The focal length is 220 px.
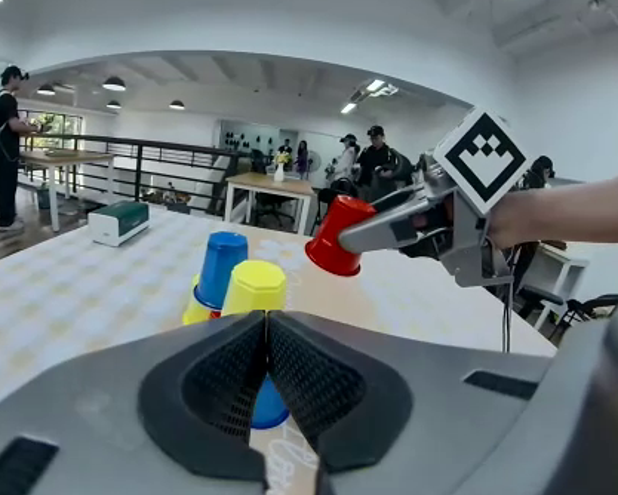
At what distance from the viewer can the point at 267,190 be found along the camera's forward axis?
1.855m

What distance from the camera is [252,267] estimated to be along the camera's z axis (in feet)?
0.645

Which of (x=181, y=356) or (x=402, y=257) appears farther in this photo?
(x=402, y=257)

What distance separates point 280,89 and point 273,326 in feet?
15.855

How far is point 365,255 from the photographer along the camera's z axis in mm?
740

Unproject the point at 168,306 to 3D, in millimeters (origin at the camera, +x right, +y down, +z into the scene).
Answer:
(-219, 103, 317)

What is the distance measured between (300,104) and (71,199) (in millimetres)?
4387

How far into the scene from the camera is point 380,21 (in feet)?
5.600

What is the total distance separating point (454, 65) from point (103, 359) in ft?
11.072

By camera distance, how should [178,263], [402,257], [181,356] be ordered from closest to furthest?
[181,356]
[178,263]
[402,257]

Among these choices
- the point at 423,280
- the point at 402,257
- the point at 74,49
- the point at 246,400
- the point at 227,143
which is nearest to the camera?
the point at 246,400

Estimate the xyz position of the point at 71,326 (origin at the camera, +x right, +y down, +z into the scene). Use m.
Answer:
(-0.308, 0.129, 0.202)

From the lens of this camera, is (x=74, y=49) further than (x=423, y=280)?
Yes

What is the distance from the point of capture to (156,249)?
1.487ft

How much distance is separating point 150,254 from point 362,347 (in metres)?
0.510

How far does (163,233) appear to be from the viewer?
53.9 centimetres

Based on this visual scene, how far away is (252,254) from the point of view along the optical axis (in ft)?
1.869

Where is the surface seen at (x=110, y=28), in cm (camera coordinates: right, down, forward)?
(-239.1, -268.0, 125.0)

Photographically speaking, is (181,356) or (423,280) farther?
(423,280)

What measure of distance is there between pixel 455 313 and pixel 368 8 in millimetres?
2957

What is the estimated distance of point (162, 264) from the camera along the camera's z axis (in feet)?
1.345

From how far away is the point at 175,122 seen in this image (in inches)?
145.45

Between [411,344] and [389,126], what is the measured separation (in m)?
5.192
